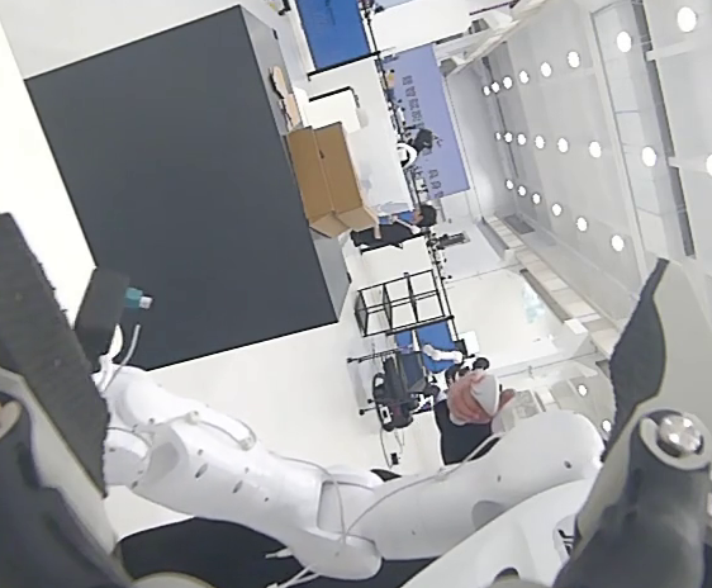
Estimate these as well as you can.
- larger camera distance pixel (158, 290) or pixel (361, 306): Pixel (361, 306)
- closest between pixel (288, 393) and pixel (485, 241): Pixel (288, 393)
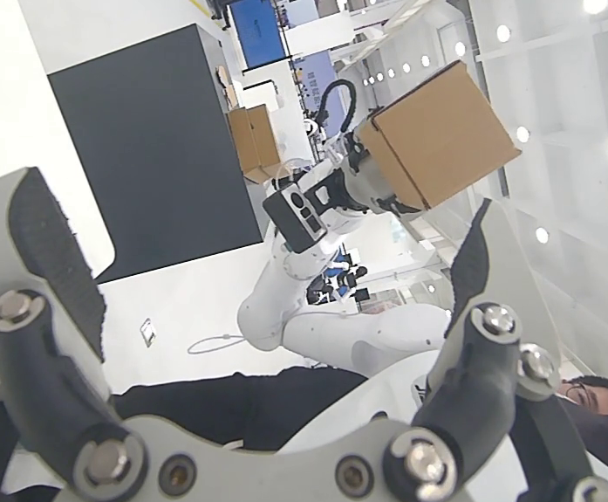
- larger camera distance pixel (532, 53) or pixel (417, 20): Pixel (417, 20)
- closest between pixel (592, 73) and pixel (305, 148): Pixel (305, 148)
